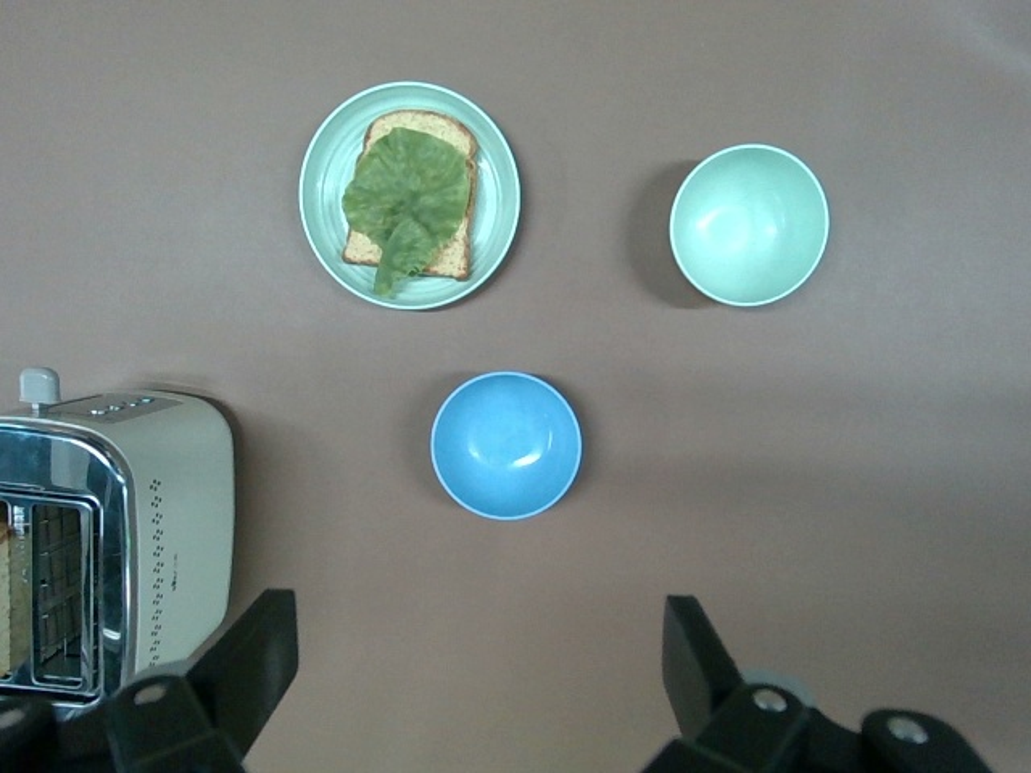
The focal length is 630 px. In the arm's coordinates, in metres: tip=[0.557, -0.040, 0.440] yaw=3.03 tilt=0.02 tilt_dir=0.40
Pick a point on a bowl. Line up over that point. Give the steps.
Bowl: at (506, 446)
Going straight down, the gripper lands at: (517, 413)
Error right in the picture ≈ -0.011 m
Error up in the picture ≈ -0.031 m
Picture right, in the arm's axes = (cos(yaw), sin(yaw)) = (cos(3.03), sin(3.03)) = (-0.994, 0.111)
Picture up, in the arm's axes = (-sin(yaw), cos(yaw)) = (-0.111, -0.994)
Move = error right × picture right + error up × picture up = -0.011 × (-0.994, 0.111) + (-0.031) × (-0.111, -0.994) = (0.014, 0.030) m
New position = tip + move = (0.557, -0.040) + (0.014, 0.030) = (0.571, -0.010) m
Length of the move = √(0.014² + 0.030²) = 0.033 m
Lined up already (within 0.02 m)? 0.033 ≥ 0.02, so no
